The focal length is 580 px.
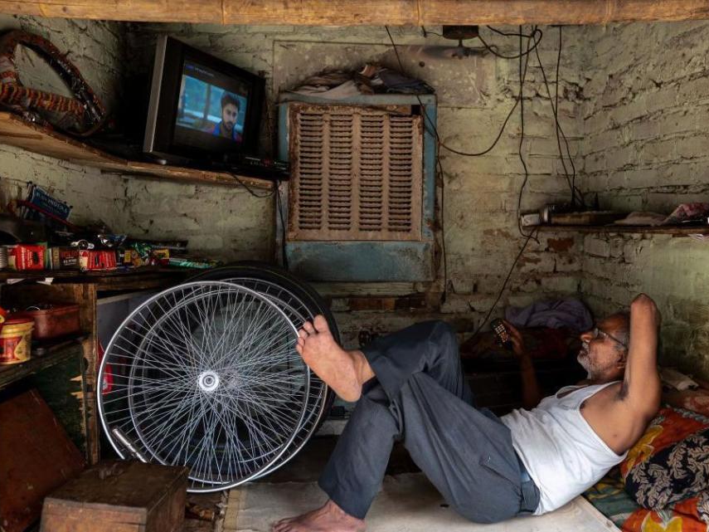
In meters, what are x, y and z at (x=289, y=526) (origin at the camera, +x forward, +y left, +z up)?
(2.19, 0.25, -0.99)

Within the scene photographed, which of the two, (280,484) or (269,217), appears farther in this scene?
(269,217)

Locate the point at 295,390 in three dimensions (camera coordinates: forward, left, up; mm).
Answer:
(2672, 274, -578)

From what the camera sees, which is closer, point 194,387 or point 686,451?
point 686,451

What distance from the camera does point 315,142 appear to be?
11.3 feet

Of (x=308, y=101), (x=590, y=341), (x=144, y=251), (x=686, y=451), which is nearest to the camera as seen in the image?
(x=686, y=451)

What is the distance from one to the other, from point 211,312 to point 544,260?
2.15 meters

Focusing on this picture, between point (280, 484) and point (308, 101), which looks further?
point (308, 101)

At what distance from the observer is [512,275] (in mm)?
3715

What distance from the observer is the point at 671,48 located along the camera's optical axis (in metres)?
2.89

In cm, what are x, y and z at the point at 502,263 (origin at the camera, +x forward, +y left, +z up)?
(371, -95, 2)

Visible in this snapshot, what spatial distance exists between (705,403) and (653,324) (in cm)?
46

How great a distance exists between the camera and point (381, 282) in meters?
3.57

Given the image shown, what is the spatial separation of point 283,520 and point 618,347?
1512 mm

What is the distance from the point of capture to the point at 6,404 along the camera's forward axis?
6.85ft

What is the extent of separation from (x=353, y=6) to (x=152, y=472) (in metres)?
1.81

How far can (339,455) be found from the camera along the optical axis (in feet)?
7.37

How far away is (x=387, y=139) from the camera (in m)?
3.48

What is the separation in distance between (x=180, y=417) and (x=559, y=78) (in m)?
3.01

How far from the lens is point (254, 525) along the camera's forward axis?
2.27 m

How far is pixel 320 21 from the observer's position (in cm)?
201

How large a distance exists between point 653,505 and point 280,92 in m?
2.79

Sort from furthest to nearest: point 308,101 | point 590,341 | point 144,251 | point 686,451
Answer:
point 308,101
point 144,251
point 590,341
point 686,451
